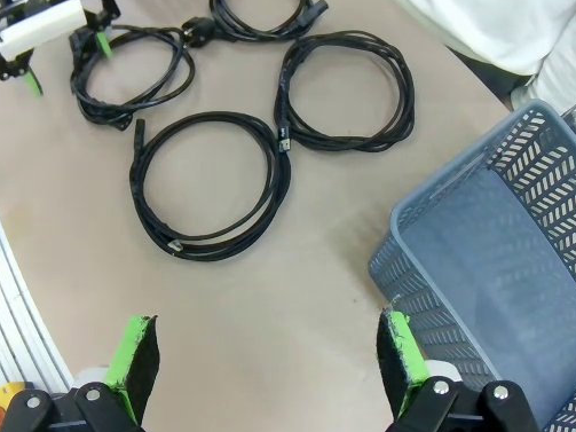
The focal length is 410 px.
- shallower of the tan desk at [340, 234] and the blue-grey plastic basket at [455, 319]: blue-grey plastic basket
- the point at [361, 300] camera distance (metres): 0.395
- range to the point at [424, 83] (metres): 0.484
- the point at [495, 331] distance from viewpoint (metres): 0.386
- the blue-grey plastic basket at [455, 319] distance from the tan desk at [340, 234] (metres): 0.168
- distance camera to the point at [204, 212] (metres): 0.416
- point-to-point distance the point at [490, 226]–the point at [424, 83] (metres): 0.196
